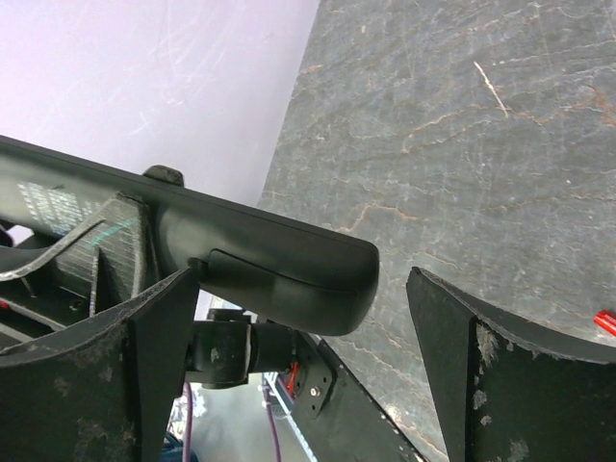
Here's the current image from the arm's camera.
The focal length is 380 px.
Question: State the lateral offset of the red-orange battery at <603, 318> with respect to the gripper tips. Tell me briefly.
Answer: Looks like 18.1 cm right.

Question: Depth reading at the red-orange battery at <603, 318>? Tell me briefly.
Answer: Roughly 22.3 cm.

